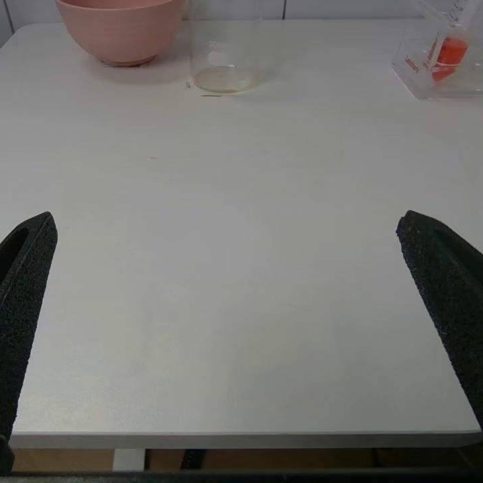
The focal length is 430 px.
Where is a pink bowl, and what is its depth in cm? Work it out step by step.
Position in the image: (121, 29)
Opposite edges: (70, 33), (176, 33)
Span in the image = 176 - 70 = 106 px
Real span ≈ 11.8 cm
Distance from the camera = focal length * real span / span in the image = 430 * 11.8 / 106 = 47.9 cm
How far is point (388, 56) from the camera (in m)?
0.505
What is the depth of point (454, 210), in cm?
31.7
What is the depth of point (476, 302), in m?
0.086
